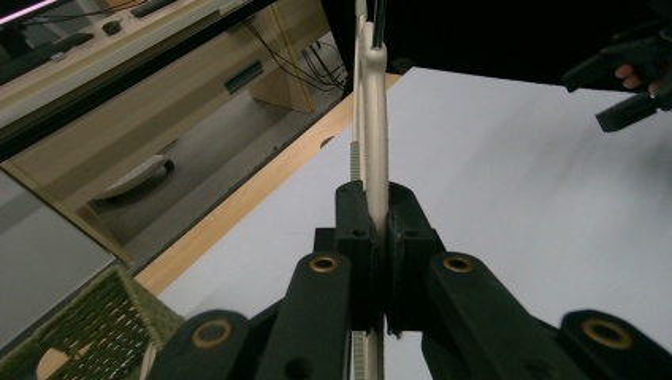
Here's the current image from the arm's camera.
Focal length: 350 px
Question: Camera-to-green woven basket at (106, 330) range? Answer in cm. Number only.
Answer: 36.7

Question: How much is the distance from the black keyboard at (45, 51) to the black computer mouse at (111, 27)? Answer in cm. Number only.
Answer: 24.9

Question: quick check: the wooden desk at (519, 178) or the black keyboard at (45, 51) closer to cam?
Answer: wooden desk

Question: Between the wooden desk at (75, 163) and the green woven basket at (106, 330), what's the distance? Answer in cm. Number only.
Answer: 113.3

